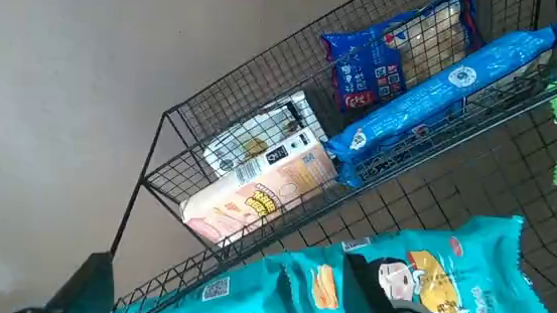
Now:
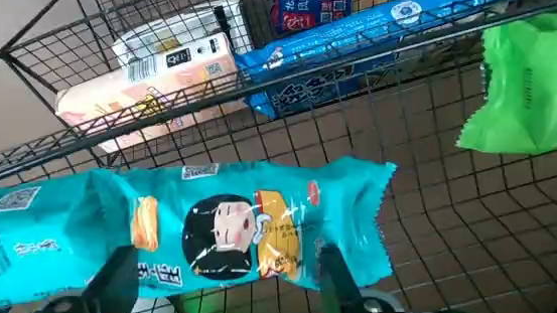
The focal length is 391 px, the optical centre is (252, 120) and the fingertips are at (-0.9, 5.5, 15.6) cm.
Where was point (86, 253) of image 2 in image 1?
out of view
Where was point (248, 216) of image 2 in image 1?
[406, 273]
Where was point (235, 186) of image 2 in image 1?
[389, 251]
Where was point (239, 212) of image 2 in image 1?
[397, 271]
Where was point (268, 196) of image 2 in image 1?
[419, 255]
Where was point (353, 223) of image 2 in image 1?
[497, 271]
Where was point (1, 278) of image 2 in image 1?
out of view
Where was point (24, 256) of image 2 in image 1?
out of view
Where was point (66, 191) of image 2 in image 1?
[253, 276]
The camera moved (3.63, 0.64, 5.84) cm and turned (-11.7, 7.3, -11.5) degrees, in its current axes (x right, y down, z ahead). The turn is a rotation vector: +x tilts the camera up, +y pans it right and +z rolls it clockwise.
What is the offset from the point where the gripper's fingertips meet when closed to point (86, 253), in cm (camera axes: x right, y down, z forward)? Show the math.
In image 1: out of view, so can't triangulate
Depth ≈ 15.2 cm
Right of the camera = (x - centre x) * depth / focal length = (86 - 252) * 15.2 / 391 = -6.5 cm
Down from the camera = (y - centre y) * depth / focal length = (253 - 120) * 15.2 / 391 = 5.2 cm
From the fingertips = (right, down, depth) - fingertips = (-6.5, 5.2, 15.2) - (-0.9, 5.5, 15.6) = (-5.6, -0.3, -0.4) cm
Between the fingers? no
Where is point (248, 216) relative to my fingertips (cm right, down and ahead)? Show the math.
In image 1: (406, 273)
Lens distortion: small
With the camera's turn undone = (406, 273) rotated by (11.7, -7.3, 11.5) degrees = (321, 203)
Parallax in x = 321 - 248 = 73 px
Pixels from centre = 321 - 252 = 69 px
Depth = (focal length * move right - pixels from centre * move ahead) / parallax = (391 * 3.63 - 69 * 5.84) / 73 = (1419.33 - 402.96) / 73 = 1016.37 / 73 = 13.9 cm
Right of the camera = (x - centre x) * depth / focal length = (248 - 252) * 13.9 / 391 = -0.1 cm
Down from the camera = (y - centre y) * depth / focal length = (216 - 120) * 13.9 / 391 = 3.4 cm
From the fingertips = (right, down, depth) - fingertips = (-0.1, 3.4, 13.9) - (-0.9, 5.5, 15.6) = (0.8, -2.1, -1.7) cm
Between the fingers? no
